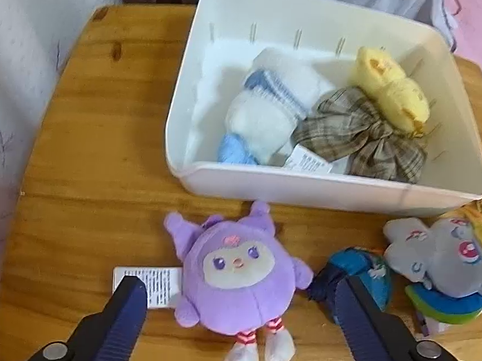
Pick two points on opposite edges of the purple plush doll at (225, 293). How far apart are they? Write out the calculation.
Real size ≈ 11.1 cm
Edges: (178, 300), (310, 282)
Size in the image = √((310 - 178)² + (300 - 282)²) = 133 px
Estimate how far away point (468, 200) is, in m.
0.264
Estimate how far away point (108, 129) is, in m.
0.356
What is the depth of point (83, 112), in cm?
36.6
